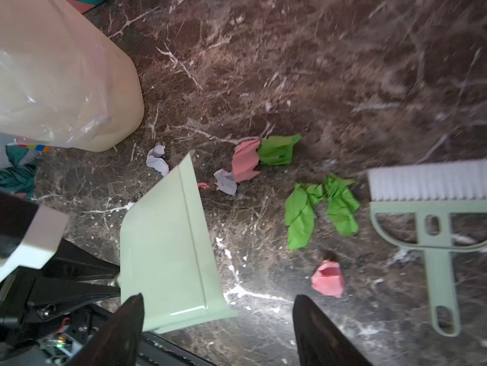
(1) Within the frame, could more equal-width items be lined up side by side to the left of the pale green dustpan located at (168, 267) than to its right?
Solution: No
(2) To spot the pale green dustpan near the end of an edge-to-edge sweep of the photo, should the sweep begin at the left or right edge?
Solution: Right
